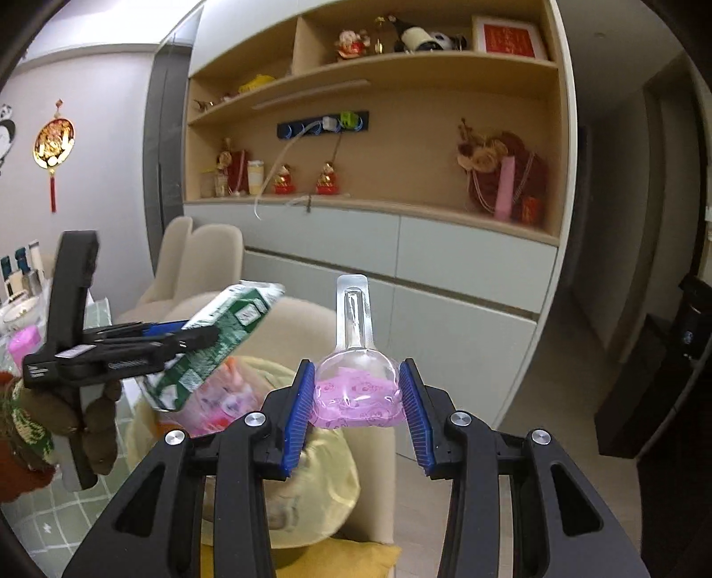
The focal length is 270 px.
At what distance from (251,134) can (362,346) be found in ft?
4.975

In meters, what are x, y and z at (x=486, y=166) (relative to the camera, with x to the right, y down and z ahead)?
(0.409, -0.418, 0.727)

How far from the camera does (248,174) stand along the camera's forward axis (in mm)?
1231

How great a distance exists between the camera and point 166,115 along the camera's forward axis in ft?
3.781

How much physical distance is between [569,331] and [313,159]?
2.435 meters

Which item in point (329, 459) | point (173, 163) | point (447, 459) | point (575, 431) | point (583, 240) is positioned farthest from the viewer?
point (583, 240)

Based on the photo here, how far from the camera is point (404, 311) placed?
787mm

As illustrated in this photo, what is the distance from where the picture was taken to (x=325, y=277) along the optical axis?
0.893 m

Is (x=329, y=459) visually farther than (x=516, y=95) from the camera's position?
No

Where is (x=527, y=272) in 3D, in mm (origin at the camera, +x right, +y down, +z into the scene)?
(413, -62, 574)

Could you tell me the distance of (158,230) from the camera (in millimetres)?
1567

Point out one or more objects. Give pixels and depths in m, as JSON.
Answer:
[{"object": "yellow trash bag", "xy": [321, 489], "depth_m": 0.206}, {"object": "pink plastic pack", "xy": [358, 396], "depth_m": 0.111}]

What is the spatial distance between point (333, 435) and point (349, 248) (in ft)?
2.098

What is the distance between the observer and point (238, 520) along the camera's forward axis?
0.040 metres

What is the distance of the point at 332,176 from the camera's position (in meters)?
1.028

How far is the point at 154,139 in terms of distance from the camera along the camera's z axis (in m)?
1.293

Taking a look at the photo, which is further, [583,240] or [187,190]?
[583,240]

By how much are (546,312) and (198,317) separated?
2.350 ft
